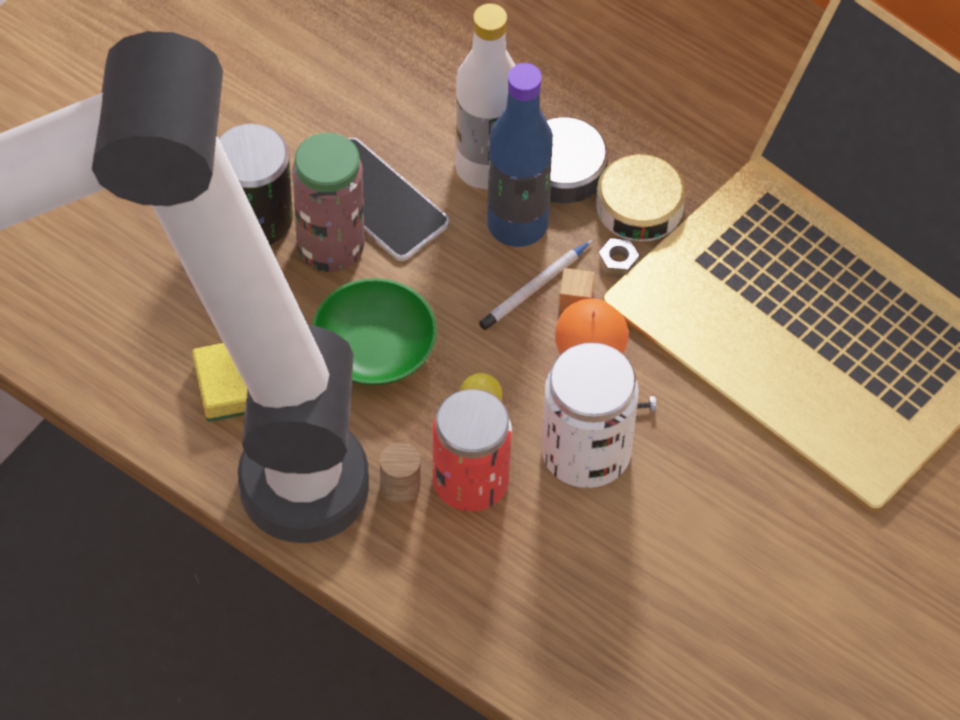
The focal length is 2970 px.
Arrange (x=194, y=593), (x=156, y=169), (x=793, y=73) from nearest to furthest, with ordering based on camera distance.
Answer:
(x=156, y=169) → (x=793, y=73) → (x=194, y=593)

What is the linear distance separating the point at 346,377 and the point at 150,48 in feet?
1.48

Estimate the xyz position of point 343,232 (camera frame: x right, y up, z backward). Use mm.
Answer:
(-129, 120, -2802)

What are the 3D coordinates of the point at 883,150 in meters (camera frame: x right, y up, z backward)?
(0.385, 0.200, -2.837)

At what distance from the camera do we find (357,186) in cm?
276.1

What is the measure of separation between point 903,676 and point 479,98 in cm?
66.7

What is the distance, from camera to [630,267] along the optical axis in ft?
9.37

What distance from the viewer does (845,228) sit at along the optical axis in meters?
2.88

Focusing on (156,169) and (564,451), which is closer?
(156,169)

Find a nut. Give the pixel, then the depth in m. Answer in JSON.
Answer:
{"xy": [618, 250], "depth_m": 2.870}

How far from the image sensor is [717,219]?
2.89 m

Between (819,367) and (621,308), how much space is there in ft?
0.64

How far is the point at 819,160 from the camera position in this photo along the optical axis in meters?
2.88

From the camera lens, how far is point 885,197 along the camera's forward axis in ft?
9.35

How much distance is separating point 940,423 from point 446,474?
470 mm

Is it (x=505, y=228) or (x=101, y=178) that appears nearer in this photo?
(x=101, y=178)

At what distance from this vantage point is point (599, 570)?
8.833 ft

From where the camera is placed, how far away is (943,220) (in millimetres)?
2819
